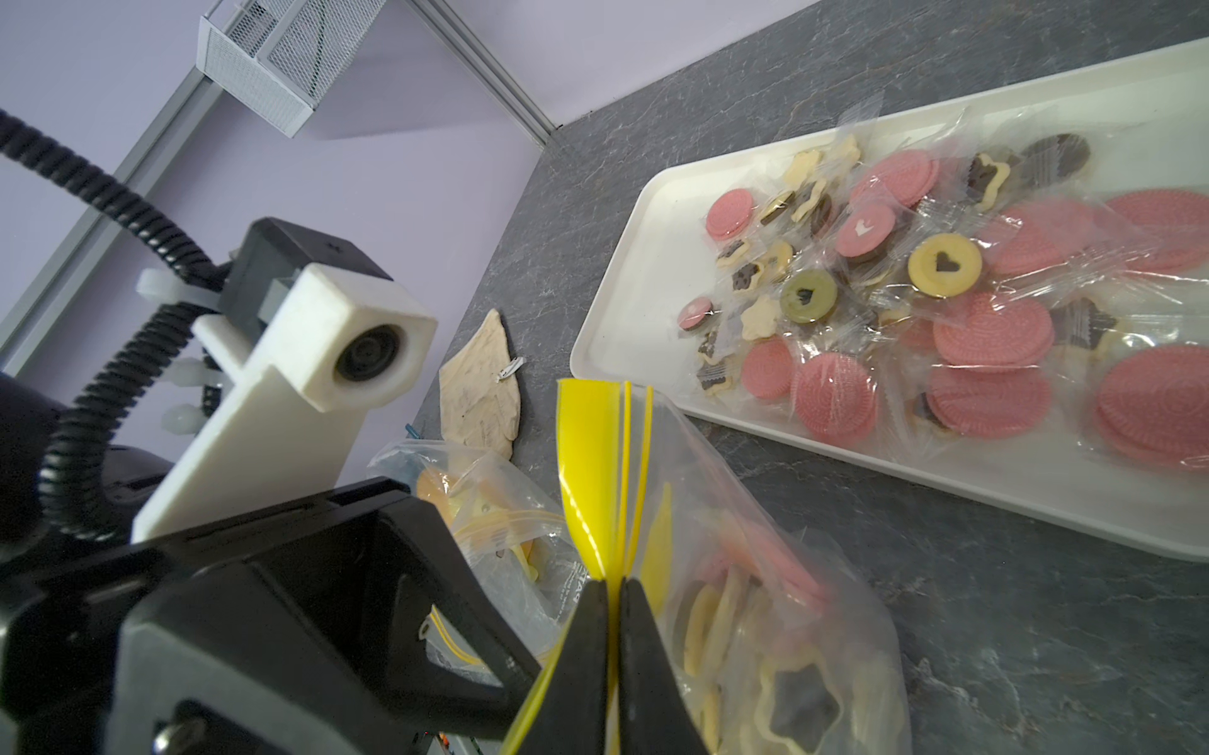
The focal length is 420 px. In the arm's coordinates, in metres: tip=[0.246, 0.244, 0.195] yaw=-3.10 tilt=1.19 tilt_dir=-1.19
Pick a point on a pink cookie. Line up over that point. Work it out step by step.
Pink cookie: at (728, 218)
Going straight down, the gripper lands at: (844, 648)
Error right in the image ≈ -0.005 m
Error up in the image ≈ 0.294 m
Image right, in the arm's axes = (cos(yaw), sin(yaw)) = (cos(-3.10), sin(-3.10)) = (-0.999, -0.042)
Image up, in the arm's axes = (-sin(yaw), cos(yaw)) = (0.042, -0.999)
Move = error right × image right + error up × image up = -0.005 × (-0.999, -0.042) + 0.294 × (0.042, -0.999) = (0.017, -0.293) m
Target = tip + move = (0.246, 0.244) + (0.017, -0.293) = (0.263, -0.049) m
Distance to move = √(0.017² + (-0.293)²) = 0.293 m
Lined up before moving (within 0.02 m)? 0.293 ≥ 0.02, so no
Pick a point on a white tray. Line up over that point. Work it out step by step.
White tray: at (635, 344)
Going straight down, the gripper lands at: (844, 648)
Error right in the image ≈ -0.113 m
Error up in the image ≈ 0.225 m
Image right, in the arm's axes = (cos(yaw), sin(yaw)) = (cos(-3.10), sin(-3.10)) = (-0.999, -0.042)
Image up, in the arm's axes = (-sin(yaw), cos(yaw)) = (0.042, -0.999)
Move = error right × image right + error up × image up = -0.113 × (-0.999, -0.042) + 0.225 × (0.042, -0.999) = (0.122, -0.220) m
Target = tip + move = (0.246, 0.244) + (0.122, -0.220) = (0.368, 0.024) m
Distance to move = √(0.122² + (-0.220)²) = 0.252 m
Lined up before moving (within 0.02 m)? 0.252 ≥ 0.02, so no
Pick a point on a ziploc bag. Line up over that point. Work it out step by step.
Ziploc bag: at (522, 577)
Going straight down, the gripper lands at: (844, 648)
Error right in the image ≈ -0.240 m
Error up in the image ≈ 0.052 m
Image right, in the arm's axes = (cos(yaw), sin(yaw)) = (cos(-3.10), sin(-3.10)) = (-0.999, -0.042)
Image up, in the arm's axes = (-sin(yaw), cos(yaw)) = (0.042, -0.999)
Move = error right × image right + error up × image up = -0.240 × (-0.999, -0.042) + 0.052 × (0.042, -0.999) = (0.242, -0.042) m
Target = tip + move = (0.246, 0.244) + (0.242, -0.042) = (0.488, 0.202) m
Distance to move = √(0.242² + (-0.042)²) = 0.246 m
Lined up before moving (within 0.02 m)? 0.246 ≥ 0.02, so no
